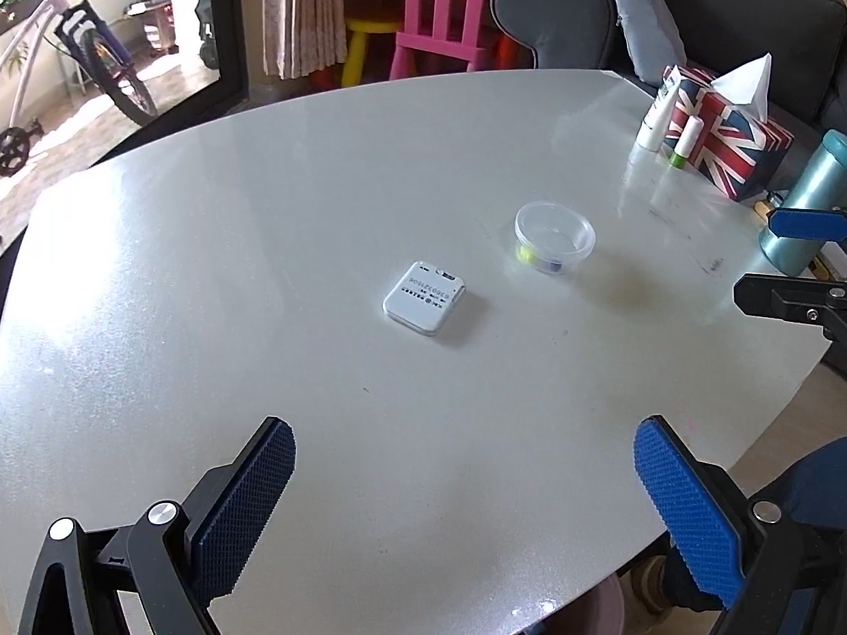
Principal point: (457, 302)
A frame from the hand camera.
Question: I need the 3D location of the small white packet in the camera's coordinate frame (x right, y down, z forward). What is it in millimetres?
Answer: (-26, -7, 265)

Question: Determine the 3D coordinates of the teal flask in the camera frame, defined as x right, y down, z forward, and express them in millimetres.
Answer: (336, -103, 289)

